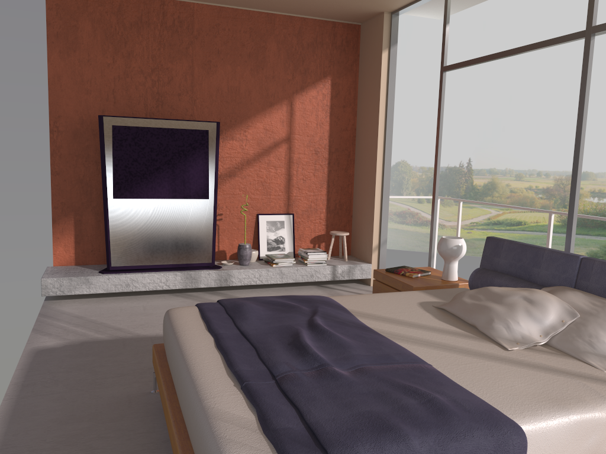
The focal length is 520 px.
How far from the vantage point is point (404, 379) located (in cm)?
216

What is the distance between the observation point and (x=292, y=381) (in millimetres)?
2079

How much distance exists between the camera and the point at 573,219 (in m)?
3.67

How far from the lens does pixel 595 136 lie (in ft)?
66.3

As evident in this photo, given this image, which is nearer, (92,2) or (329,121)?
(92,2)

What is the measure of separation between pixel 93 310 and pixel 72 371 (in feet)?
4.88

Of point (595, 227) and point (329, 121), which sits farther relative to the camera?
point (595, 227)

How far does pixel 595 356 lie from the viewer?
8.13 feet

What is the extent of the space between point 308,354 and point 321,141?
4449 millimetres

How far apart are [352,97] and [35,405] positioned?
191 inches

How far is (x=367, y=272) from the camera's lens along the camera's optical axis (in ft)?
20.5

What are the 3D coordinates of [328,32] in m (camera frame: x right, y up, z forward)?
(0.31, 2.33, 6.30)

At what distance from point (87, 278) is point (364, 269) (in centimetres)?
304

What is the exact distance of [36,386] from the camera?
3.32 metres

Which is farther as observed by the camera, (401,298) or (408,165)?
(408,165)

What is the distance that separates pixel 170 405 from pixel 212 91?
4.20 meters

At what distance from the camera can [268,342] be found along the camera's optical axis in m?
2.52

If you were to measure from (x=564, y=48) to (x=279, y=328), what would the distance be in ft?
70.8

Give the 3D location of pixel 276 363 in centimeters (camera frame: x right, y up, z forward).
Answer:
(-11, -59, 226)

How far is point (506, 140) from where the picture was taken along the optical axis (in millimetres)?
21247

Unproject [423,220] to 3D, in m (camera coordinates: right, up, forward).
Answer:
(5.21, 0.29, 22.69)

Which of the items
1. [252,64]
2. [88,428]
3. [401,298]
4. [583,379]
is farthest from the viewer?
[252,64]

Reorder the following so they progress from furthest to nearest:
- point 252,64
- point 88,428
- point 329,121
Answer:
point 329,121 → point 252,64 → point 88,428
